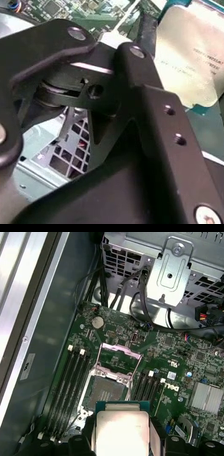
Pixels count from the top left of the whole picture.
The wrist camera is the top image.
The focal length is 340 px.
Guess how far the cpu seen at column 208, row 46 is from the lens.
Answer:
13.7 centimetres
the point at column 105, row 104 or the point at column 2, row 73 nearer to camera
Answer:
the point at column 2, row 73
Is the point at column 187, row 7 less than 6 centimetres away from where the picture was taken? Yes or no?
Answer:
no
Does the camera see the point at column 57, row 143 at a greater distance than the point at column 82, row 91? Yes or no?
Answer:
yes
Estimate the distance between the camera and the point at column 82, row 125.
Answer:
38.7 centimetres
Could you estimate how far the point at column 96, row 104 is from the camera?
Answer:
11.2 centimetres
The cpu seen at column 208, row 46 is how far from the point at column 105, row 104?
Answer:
5.5 centimetres
